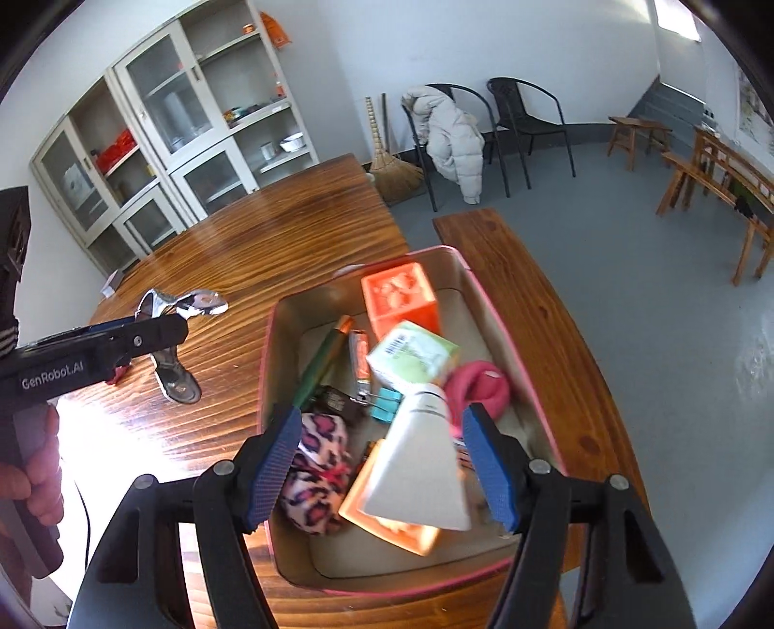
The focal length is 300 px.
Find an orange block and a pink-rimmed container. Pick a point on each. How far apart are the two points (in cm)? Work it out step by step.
Orange block: at (399, 293), depth: about 24.2 cm
Pink-rimmed container: at (348, 562), depth: about 16.7 cm
Offset in the image plane: about 20.1 cm
Depth offset = 24.2 - 16.7 = 7.5 cm
Total distance = sqrt(offset in the image plane^2 + depth offset^2) = sqrt(20.1^2 + 7.5^2) = 21.5 cm
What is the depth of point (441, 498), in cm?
11.8
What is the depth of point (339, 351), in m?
0.263
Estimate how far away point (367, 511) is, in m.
0.107
